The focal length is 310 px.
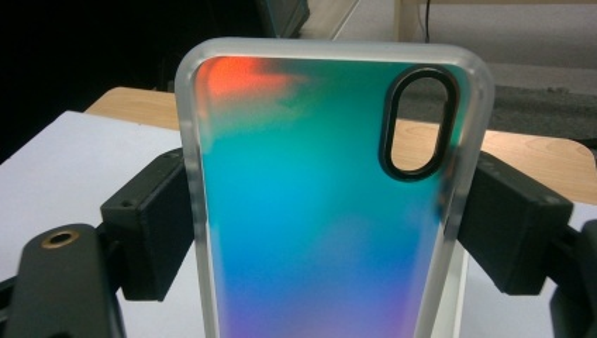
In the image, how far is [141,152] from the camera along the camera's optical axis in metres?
0.455

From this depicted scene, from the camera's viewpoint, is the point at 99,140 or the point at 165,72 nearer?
the point at 99,140

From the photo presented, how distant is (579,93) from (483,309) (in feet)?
4.874

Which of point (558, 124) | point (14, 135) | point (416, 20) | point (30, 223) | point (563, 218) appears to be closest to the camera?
point (563, 218)

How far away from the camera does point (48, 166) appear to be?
0.477 m

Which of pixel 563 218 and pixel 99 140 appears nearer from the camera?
pixel 563 218

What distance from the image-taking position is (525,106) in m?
1.262

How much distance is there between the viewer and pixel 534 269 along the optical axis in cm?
6.9

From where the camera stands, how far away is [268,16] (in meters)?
1.409

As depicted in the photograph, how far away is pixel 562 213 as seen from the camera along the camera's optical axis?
0.064 meters

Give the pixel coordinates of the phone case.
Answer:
(317, 211)

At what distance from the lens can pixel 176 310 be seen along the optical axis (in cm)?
29.4

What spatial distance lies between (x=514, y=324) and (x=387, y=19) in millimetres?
1897

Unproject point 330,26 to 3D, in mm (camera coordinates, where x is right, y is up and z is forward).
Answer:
(196, 871, 1862)

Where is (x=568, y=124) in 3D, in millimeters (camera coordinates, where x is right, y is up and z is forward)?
(1040, 170, 1169)

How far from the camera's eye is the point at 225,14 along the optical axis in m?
1.281

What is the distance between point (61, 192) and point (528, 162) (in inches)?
24.01

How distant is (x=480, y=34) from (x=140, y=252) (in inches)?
78.46
